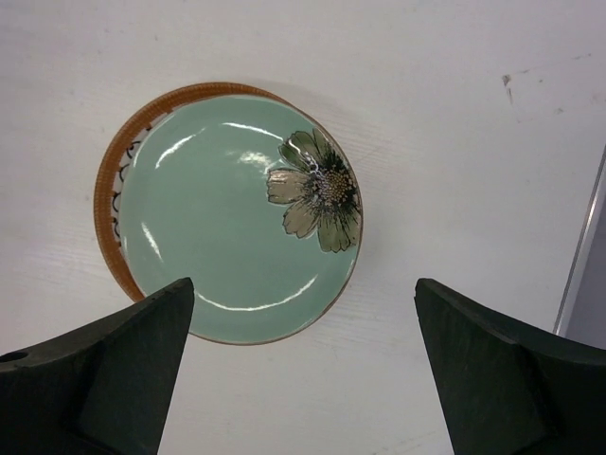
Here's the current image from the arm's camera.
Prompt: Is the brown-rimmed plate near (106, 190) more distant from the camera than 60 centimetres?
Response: No.

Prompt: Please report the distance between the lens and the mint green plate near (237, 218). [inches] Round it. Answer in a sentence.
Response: Measured from the camera, the mint green plate near (237, 218) is 12 inches away.

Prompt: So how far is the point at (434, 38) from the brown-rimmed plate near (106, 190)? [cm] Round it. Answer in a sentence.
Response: Going straight from the point at (434, 38) to the brown-rimmed plate near (106, 190) covers 30 centimetres.

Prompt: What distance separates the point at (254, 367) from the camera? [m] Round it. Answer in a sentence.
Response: The point at (254, 367) lies at roughly 0.35 metres from the camera.

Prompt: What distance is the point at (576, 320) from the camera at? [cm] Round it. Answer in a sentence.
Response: Relative to the camera, the point at (576, 320) sits at a depth of 35 centimetres.

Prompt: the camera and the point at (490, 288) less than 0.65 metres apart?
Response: Yes.

